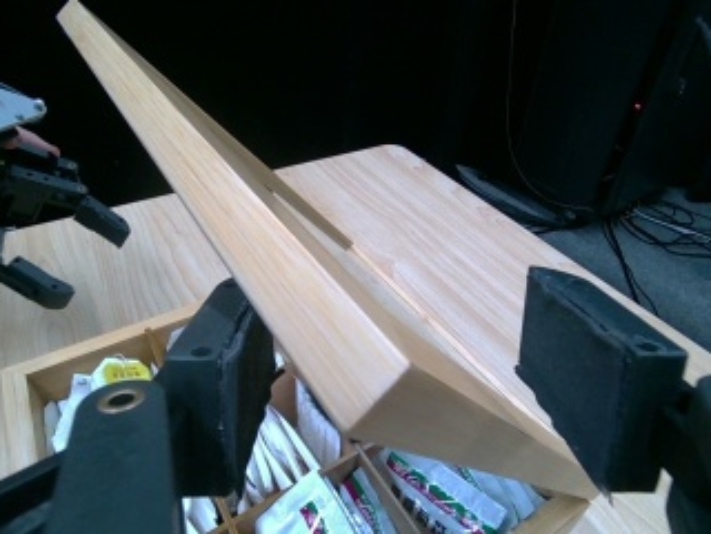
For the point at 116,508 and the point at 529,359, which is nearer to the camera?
the point at 116,508

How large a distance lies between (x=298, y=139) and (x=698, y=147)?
1.487 meters

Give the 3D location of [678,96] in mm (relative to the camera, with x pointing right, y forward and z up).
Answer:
(984, 1456, 518)

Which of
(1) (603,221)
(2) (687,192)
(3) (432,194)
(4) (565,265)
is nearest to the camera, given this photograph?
(4) (565,265)

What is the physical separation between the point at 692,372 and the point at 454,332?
0.632 ft

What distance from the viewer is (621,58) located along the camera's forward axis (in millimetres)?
1353

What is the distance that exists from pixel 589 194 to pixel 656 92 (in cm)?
34.8

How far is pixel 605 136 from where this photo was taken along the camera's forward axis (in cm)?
147.4

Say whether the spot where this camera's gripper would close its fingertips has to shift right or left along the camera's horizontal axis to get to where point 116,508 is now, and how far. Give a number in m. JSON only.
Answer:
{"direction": "left", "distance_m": 0.033}

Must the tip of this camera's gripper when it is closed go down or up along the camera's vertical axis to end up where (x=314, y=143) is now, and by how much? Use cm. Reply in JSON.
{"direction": "up", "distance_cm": 35.8}

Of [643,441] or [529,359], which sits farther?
[529,359]

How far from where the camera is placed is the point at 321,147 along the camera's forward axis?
1.399 metres

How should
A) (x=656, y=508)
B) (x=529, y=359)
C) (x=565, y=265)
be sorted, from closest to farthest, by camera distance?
(x=529, y=359), (x=656, y=508), (x=565, y=265)

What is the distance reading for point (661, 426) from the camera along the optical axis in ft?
0.224

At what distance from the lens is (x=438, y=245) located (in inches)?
20.12

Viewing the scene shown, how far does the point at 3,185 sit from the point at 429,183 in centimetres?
44.3

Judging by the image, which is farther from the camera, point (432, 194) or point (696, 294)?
point (696, 294)

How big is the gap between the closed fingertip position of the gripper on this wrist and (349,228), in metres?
0.418

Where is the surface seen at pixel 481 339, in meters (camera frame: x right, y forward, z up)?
(0.106, 0.409, -0.061)

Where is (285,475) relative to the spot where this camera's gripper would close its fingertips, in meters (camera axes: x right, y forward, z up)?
(-0.043, 0.123, -0.095)

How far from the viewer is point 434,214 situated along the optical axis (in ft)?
1.828

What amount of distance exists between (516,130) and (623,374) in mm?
1738

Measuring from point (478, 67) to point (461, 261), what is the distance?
1.290m

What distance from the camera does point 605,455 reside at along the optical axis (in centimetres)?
7.3

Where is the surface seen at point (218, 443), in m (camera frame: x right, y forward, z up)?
(-0.020, 0.071, -0.026)

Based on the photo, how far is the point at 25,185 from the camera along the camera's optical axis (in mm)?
332

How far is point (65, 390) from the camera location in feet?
0.951
